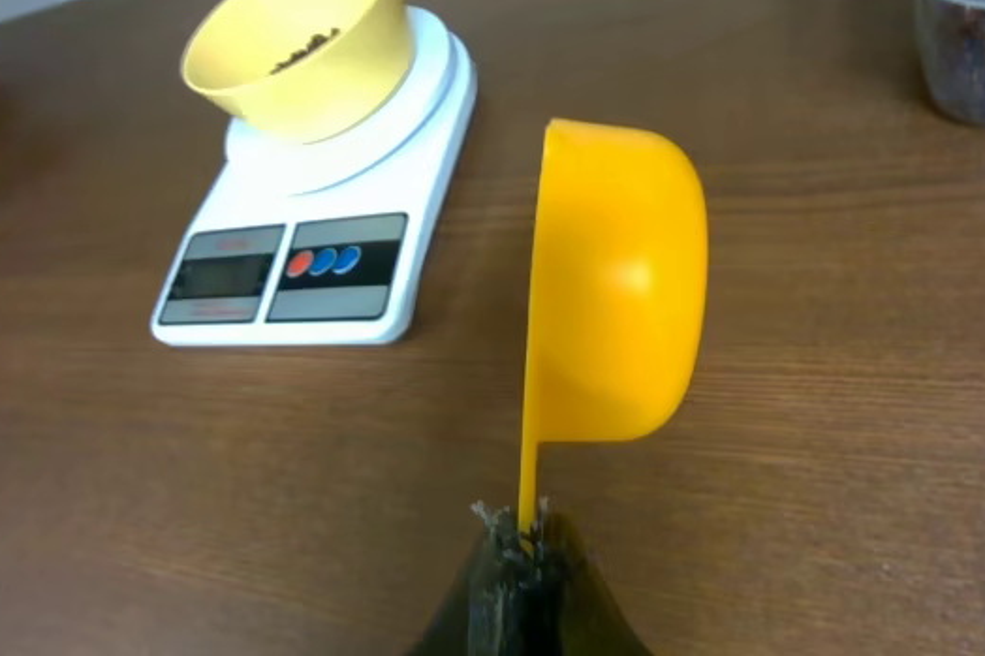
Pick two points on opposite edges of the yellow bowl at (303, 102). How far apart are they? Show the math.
Physical size ≈ 11.8 cm
Edge pixels: (183, 61), (410, 61)
Size in the image = 410 - 183 = 227 px
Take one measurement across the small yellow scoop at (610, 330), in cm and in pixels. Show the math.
Physical size ≈ 2.8 cm
Edge pixels: (529, 324), (698, 337)
Size in the image = √((698 - 529)² + (337 - 324)²) = 169 px
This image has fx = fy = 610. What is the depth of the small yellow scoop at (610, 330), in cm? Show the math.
Distance = focal length · physical size / size in the image = 610 · 2.8 / 169 = 10.1 cm
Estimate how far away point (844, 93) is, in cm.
26.9
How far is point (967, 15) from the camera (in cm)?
19.1
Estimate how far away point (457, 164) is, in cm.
32.9
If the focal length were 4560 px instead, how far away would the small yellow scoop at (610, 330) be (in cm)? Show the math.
Distance = focal length · physical size / size in the image = 4560 · 2.8 / 169 = 75.6 cm
